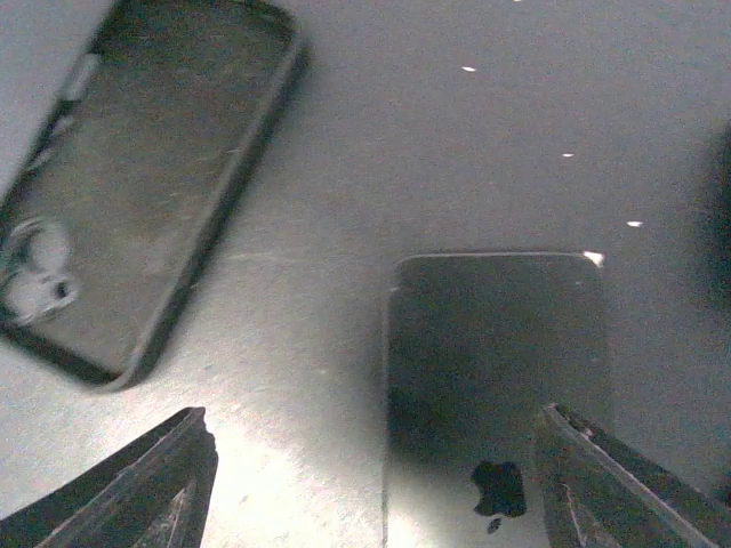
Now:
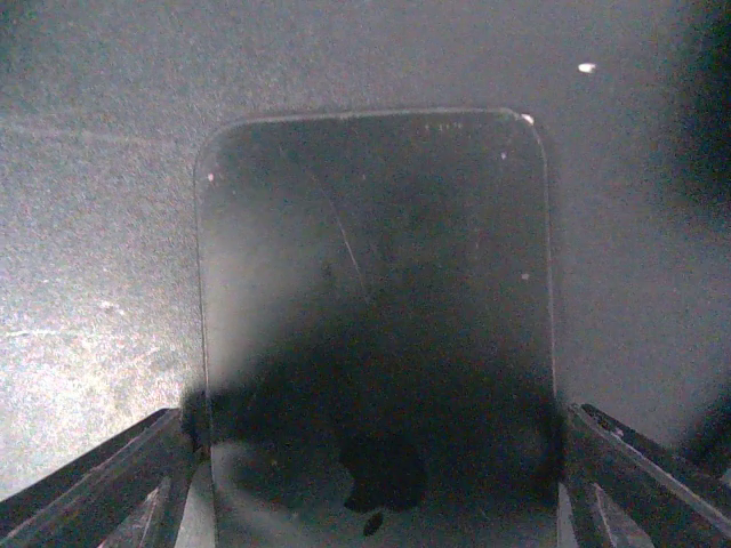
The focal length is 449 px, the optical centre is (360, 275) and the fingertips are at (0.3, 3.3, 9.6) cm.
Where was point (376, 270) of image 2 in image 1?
[495, 355]
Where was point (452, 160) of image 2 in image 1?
[545, 284]
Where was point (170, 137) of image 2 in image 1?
[366, 267]
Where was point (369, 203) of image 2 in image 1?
[491, 312]
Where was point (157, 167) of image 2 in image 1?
[357, 286]
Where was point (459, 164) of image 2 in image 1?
[549, 287]
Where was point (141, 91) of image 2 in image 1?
[348, 238]
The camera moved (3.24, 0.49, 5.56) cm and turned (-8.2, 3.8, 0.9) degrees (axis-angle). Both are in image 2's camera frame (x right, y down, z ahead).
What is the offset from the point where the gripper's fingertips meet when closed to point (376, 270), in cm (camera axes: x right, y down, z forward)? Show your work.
In image 1: (495, 355)
Lens distortion: small
With the camera's turn undone = (495, 355) rotated by (8.2, -3.8, -0.9) degrees = (462, 287)
Disparity in x = 462 − 376 = 86 px
Pixels from centre = 462 − 360 = 102 px
Depth = (focal length × move right − pixels from centre × move ahead) / disparity = (449 × 3.24 − 102 × 5.56) / 86 = (1454.76 − 567.12) / 86 = 887.64 / 86 = 10.3 cm
Right of the camera = (x − centre x) × depth / focal length = (376 − 360) × 10.3 / 449 = 0.4 cm
Down from the camera = (y − centre y) × depth / focal length = (270 − 275) × 10.3 / 449 = -0.1 cm
From the fingertips = (right, down, depth) − fingertips = (0.4, -0.1, 10.3) − (0.3, 3.3, 9.6) = (0.1, -3.4, 0.7) cm
Between the fingers? no
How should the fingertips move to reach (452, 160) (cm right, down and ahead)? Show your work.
In image 1: (545, 284)
Lens distortion: small
With the camera's turn undone = (545, 284) rotated by (8.2, -3.8, -0.9) degrees = (512, 217)
Disparity in x = 512 − 452 = 60 px
Pixels from centre = 512 − 360 = 152 px
Depth = (focal length × move right − pixels from centre × move ahead) / disparity = (449 × 3.24 − 152 × 5.56) / 60 = (1454.76 − 845.12) / 60 = 609.64 / 60 = 10.2 cm
Right of the camera = (x − centre x) × depth / focal length = (452 − 360) × 10.2 / 449 = 2.1 cm
Down from the camera = (y − centre y) × depth / focal length = (160 − 275) × 10.2 / 449 = -2.6 cm
From the fingertips = (right, down, depth) − fingertips = (2.1, -2.6, 10.2) − (0.3, 3.3, 9.6) = (1.8, -5.9, 0.6) cm
Between the fingers? no
